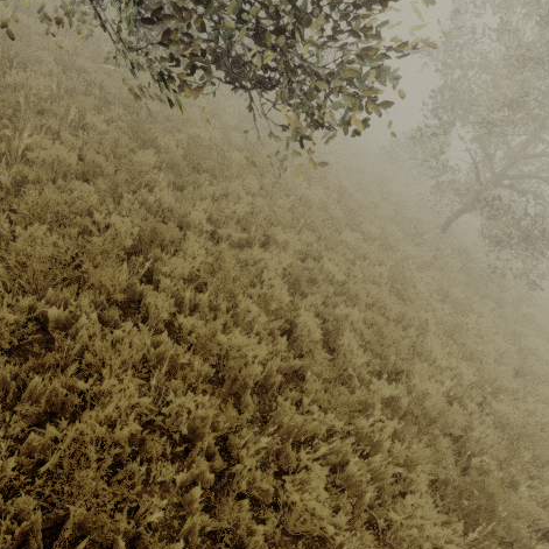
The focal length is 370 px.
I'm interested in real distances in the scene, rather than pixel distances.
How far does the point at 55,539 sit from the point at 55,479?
367 millimetres

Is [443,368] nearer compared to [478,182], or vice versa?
[443,368]

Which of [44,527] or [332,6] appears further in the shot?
[332,6]

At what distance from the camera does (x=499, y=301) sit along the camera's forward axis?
11.7 metres

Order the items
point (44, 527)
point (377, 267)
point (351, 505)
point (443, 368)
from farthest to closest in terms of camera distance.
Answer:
point (377, 267)
point (443, 368)
point (351, 505)
point (44, 527)

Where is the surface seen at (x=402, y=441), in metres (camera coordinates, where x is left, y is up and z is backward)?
(-1.56, -2.05, -4.58)

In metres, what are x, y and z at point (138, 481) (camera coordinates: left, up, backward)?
(1.11, -1.69, -2.89)

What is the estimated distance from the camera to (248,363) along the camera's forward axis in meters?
4.00

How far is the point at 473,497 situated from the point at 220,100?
13.6 metres

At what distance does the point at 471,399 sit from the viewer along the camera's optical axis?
629 cm

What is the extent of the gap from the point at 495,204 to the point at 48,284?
13504mm

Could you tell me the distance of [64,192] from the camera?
5091 mm

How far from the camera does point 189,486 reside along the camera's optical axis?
304 cm

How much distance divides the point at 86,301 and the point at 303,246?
4815 mm

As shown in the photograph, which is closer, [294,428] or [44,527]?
[44,527]

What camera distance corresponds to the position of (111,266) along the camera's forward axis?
446 centimetres

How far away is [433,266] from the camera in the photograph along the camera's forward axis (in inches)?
441

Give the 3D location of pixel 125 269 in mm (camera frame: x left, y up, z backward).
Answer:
(1796, 49, -4376)

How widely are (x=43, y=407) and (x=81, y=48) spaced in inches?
424

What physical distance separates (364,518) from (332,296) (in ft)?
11.9

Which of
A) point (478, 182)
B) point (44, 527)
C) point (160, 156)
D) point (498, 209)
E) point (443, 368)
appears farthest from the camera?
point (478, 182)

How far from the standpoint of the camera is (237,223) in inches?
291

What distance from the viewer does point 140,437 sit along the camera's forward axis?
303cm
